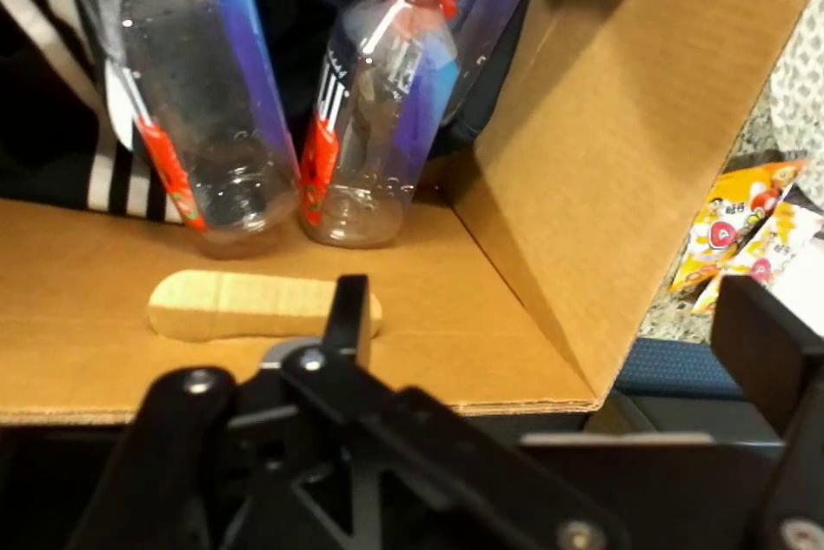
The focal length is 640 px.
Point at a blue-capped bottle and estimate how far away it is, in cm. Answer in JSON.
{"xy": [381, 110], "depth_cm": 33.6}
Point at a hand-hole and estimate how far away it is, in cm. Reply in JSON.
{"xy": [241, 305], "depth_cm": 28.7}
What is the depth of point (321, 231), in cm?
38.9
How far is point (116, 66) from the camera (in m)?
0.269
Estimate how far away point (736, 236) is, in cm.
48.4
